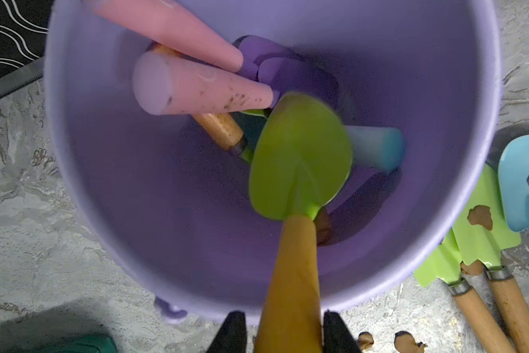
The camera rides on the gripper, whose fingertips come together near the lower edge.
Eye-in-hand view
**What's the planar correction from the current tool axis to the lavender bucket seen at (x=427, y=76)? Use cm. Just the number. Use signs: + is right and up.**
7.5, 6.9

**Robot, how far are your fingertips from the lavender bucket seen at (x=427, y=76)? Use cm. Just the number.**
13.5

